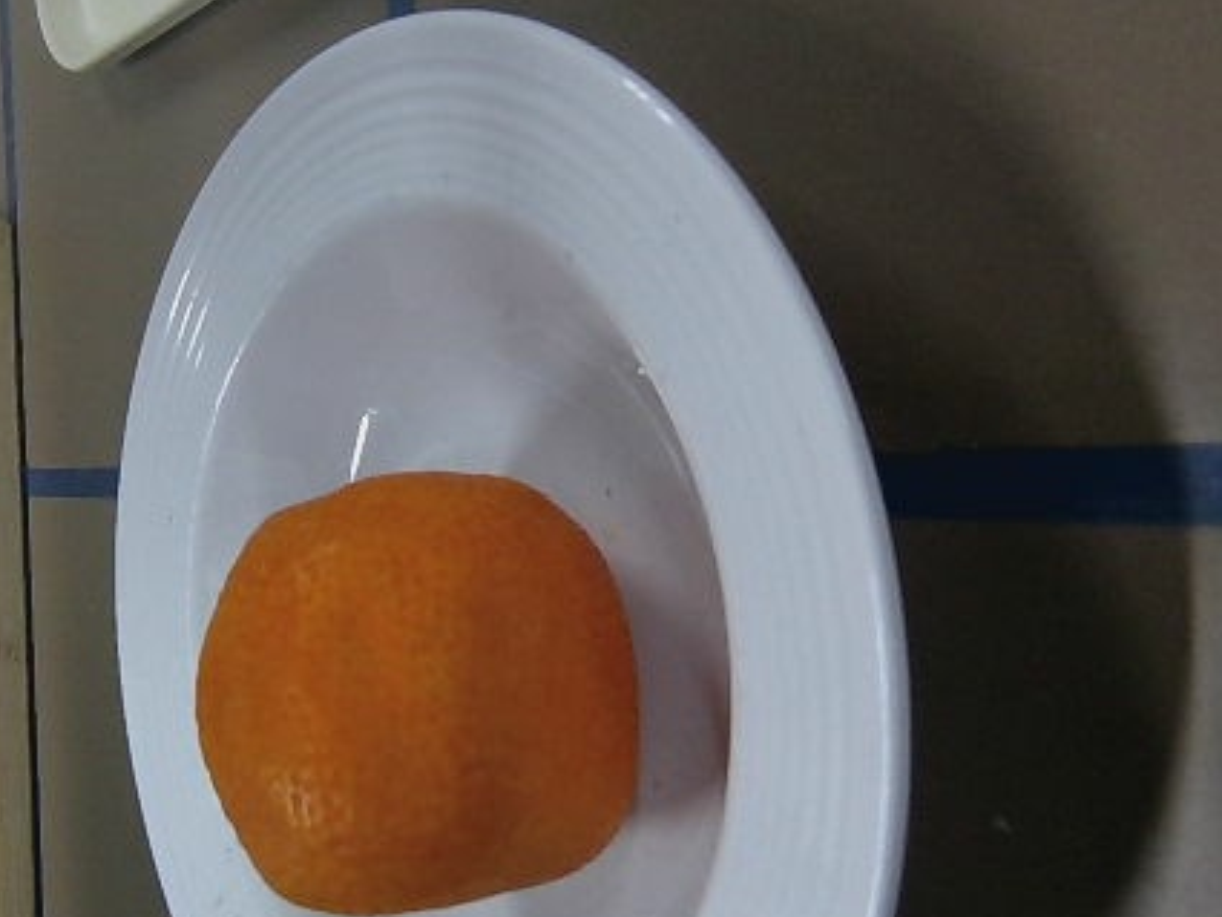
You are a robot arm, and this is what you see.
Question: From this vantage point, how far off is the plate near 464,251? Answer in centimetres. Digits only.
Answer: 23.4

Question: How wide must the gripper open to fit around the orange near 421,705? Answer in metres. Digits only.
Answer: 0.070

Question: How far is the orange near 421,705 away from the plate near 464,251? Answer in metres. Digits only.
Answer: 0.088

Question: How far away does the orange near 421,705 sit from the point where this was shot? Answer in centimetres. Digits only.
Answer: 18.9

